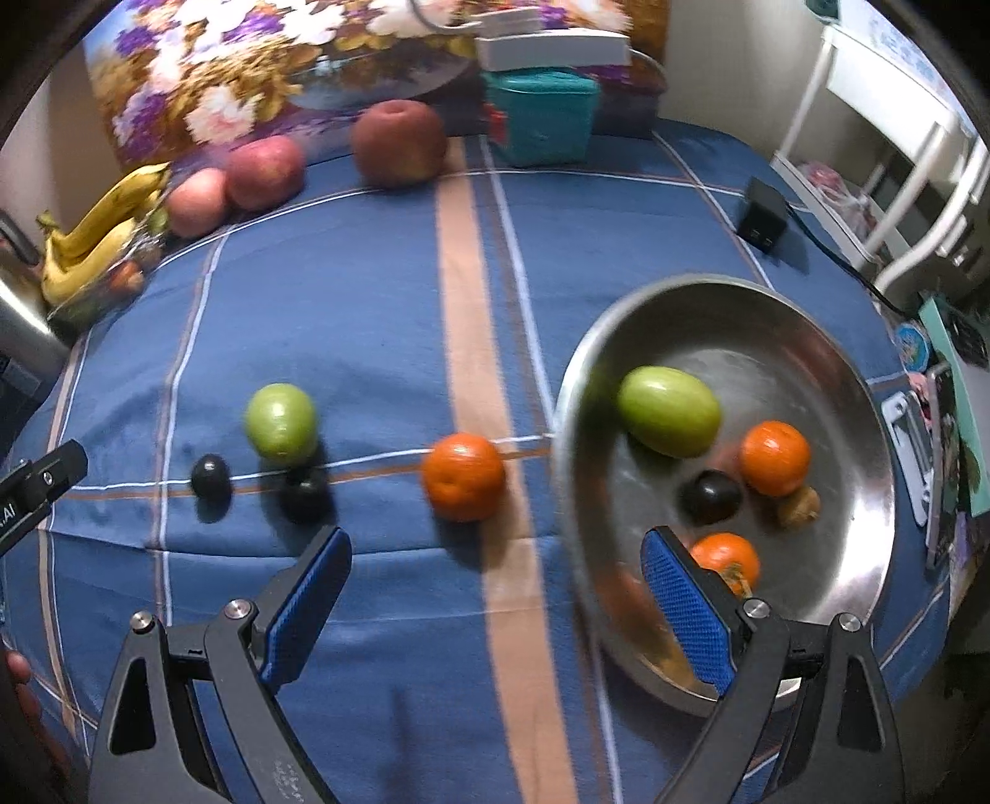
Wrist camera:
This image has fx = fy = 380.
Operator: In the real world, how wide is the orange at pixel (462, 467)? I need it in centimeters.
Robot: 3.4 cm
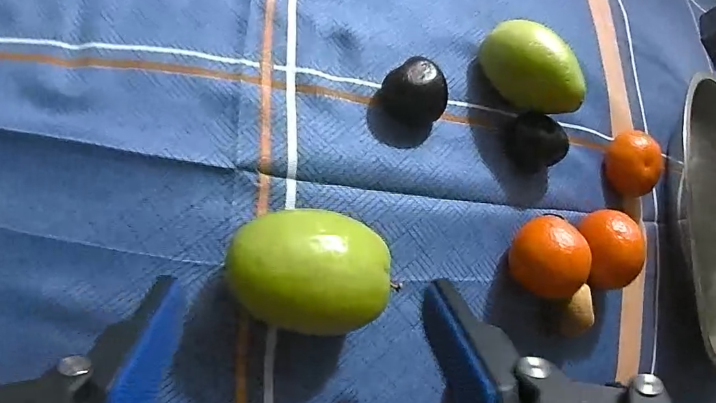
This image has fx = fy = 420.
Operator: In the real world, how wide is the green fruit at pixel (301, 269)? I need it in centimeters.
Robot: 4.8 cm
